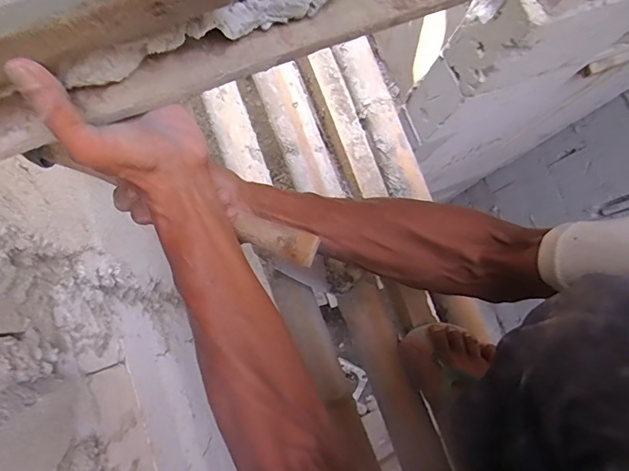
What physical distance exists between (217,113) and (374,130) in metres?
0.232

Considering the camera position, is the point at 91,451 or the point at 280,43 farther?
the point at 91,451

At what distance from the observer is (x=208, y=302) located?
1.050 feet

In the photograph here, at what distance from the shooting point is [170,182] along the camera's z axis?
1.048 feet

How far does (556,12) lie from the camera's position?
0.553 metres

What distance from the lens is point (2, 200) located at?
0.507 metres

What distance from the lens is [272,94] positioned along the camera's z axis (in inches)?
24.52

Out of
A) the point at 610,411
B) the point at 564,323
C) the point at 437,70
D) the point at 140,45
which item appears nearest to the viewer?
the point at 610,411

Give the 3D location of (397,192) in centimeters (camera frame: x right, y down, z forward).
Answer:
(11.7, -6.3, 64.3)

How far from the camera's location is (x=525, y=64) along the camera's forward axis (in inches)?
26.91

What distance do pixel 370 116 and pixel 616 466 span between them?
509mm

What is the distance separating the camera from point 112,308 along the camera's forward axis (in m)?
0.819

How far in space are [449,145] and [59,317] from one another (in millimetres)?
922

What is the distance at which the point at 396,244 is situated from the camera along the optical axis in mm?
423

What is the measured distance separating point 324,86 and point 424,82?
298 millimetres

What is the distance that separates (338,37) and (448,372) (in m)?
0.433

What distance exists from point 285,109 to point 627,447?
0.523 m

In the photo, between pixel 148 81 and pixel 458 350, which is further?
pixel 458 350

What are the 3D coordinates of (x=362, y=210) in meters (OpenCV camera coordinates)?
(0.044, -0.025, 0.427)

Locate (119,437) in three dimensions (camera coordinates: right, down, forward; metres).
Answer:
(-0.314, 0.322, 0.681)

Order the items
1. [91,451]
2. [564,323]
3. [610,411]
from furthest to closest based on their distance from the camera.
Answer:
[91,451] → [564,323] → [610,411]

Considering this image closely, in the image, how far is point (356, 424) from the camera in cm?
61.6

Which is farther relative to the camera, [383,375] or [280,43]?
[383,375]
